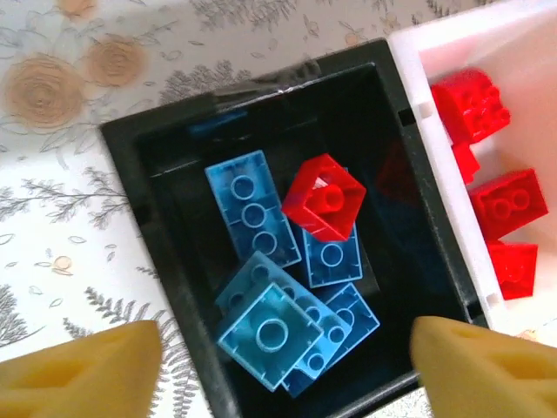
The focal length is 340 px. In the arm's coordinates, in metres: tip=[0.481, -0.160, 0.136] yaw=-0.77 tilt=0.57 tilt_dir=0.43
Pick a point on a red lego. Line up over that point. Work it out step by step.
Red lego: at (324, 199)
Going straight down, the gripper lands at: (262, 302)
Gap right in the picture ≈ 0.035 m
Gap up in the picture ≈ 0.045 m
Picture right, in the arm's axes = (cos(yaw), sin(yaw)) = (cos(-0.77), sin(-0.77)) = (0.718, -0.696)
Picture up, in the arm's axes = (-sin(yaw), cos(yaw)) = (0.696, 0.718)
Move = gap right × picture right + gap up × picture up = 0.035 × (0.718, -0.696) + 0.045 × (0.696, 0.718) = (0.056, 0.008) m
Goal = tip + move = (0.481, -0.160) + (0.056, 0.008) = (0.537, -0.152) m
Distance to move = √(0.056² + 0.008²) = 0.057 m
Lined up before moving (within 0.02 m)? 0.057 ≥ 0.02, so no
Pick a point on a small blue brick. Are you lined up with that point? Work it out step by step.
Small blue brick: at (258, 270)
Going straight down, the gripper lands at: (262, 302)
Gap right in the picture ≈ 0.001 m
Gap up in the picture ≈ 0.012 m
Picture right, in the arm's axes = (cos(yaw), sin(yaw)) = (cos(-0.77), sin(-0.77)) = (0.718, -0.696)
Picture up, in the arm's axes = (-sin(yaw), cos(yaw)) = (0.696, 0.718)
Move = gap right × picture right + gap up × picture up = 0.001 × (0.718, -0.696) + 0.012 × (0.696, 0.718) = (0.009, 0.008) m
Goal = tip + move = (0.481, -0.160) + (0.009, 0.008) = (0.490, -0.152) m
Distance to move = √(0.009² + 0.008²) = 0.012 m
Lined up (within 0.02 m)? 0.012 < 0.02, so yes
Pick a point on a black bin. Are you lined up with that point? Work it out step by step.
Black bin: at (349, 112)
Going straight down, the gripper lands at: (262, 302)
Gap right in the picture ≈ 0.049 m
Gap up in the picture ≈ 0.090 m
Picture right, in the arm's axes = (cos(yaw), sin(yaw)) = (cos(-0.77), sin(-0.77)) = (0.718, -0.696)
Picture up, in the arm's axes = (-sin(yaw), cos(yaw)) = (0.696, 0.718)
Move = gap right × picture right + gap up × picture up = 0.049 × (0.718, -0.696) + 0.090 × (0.696, 0.718) = (0.098, 0.031) m
Goal = tip + move = (0.481, -0.160) + (0.098, 0.031) = (0.579, -0.129) m
Distance to move = √(0.098² + 0.031²) = 0.103 m
Lined up (within 0.02 m)? 0.103 ≥ 0.02, so no
